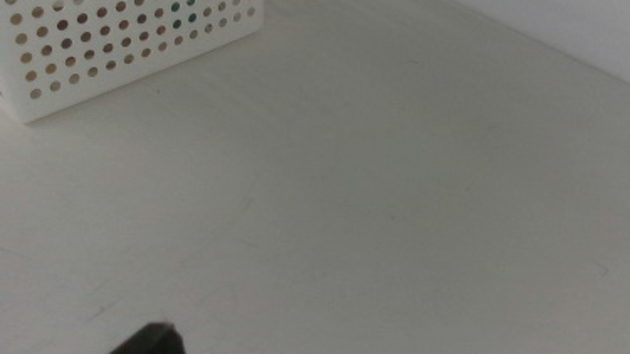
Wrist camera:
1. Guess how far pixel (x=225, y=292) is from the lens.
approximately 18.6 inches
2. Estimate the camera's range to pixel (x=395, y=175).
approximately 21.8 inches
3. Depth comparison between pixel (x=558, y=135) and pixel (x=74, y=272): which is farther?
pixel (x=558, y=135)
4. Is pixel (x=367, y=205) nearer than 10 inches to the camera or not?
no
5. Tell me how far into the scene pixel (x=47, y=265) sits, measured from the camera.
approximately 19.4 inches
